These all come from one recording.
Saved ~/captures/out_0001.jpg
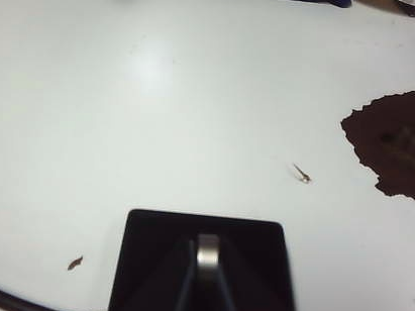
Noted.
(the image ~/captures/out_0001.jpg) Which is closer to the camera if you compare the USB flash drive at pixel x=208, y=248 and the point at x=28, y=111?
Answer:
The USB flash drive at pixel x=208, y=248 is closer to the camera.
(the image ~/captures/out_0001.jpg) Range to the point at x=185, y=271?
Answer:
About 3.5 inches from the camera.
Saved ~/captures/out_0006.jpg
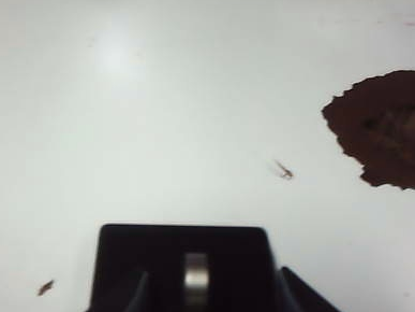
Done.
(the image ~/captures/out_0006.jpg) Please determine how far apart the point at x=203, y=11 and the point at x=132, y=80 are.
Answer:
About 2.4 inches apart.
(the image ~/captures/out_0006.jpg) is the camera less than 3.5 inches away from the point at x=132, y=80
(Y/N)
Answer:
N
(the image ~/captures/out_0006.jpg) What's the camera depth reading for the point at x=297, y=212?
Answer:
Roughly 6.0 inches.
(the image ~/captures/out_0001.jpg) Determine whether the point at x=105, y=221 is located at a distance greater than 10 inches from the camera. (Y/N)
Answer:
N
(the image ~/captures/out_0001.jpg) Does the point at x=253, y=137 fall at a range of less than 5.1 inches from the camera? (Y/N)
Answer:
N
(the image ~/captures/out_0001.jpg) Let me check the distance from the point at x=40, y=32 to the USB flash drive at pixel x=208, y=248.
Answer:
roughly 6.1 inches
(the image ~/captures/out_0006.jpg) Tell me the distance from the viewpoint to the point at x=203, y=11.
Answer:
Depth: 8.9 inches.
